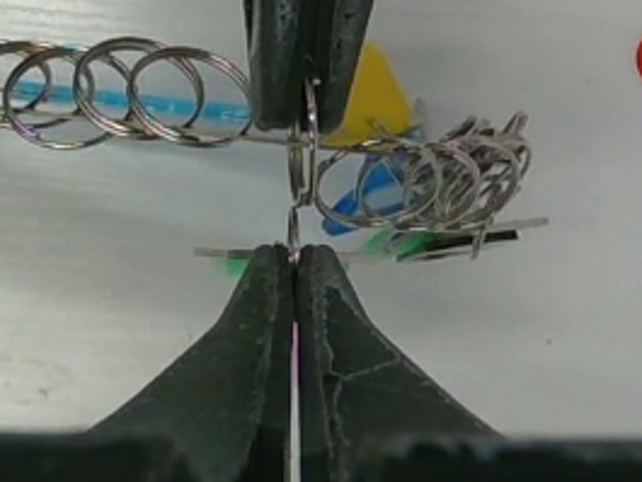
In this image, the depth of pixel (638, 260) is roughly 0.310 m.
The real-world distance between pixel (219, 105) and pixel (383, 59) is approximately 0.054 m.
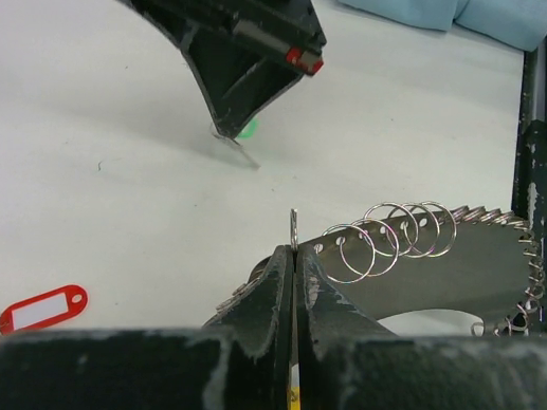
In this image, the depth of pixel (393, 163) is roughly 0.326 m.
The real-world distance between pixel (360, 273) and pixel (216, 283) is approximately 0.122 m.
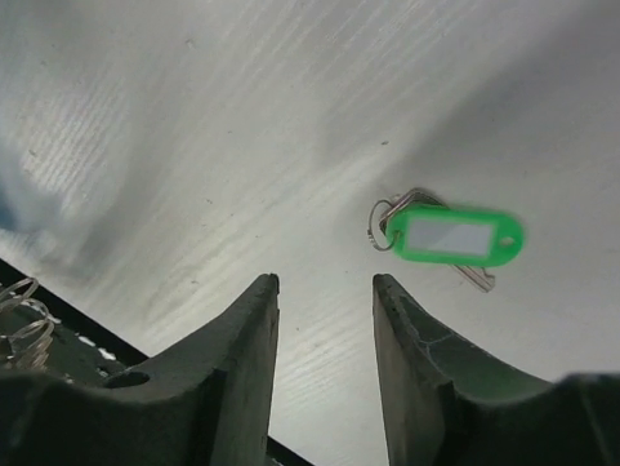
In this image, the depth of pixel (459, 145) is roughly 0.162 m.
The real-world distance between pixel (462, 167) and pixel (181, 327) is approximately 0.152 m.
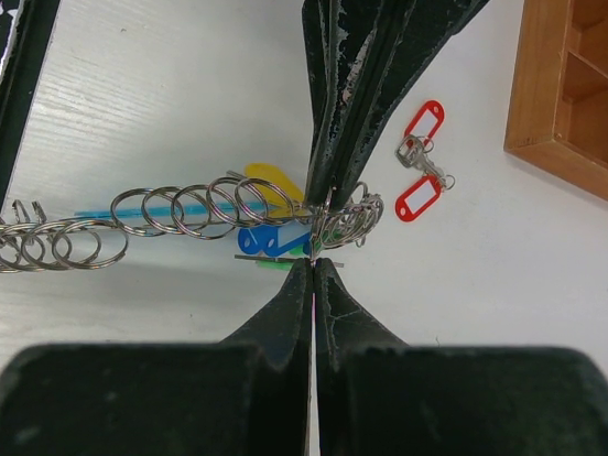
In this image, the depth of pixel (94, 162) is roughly 0.242 m.
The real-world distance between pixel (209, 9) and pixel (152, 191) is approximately 0.124 m.
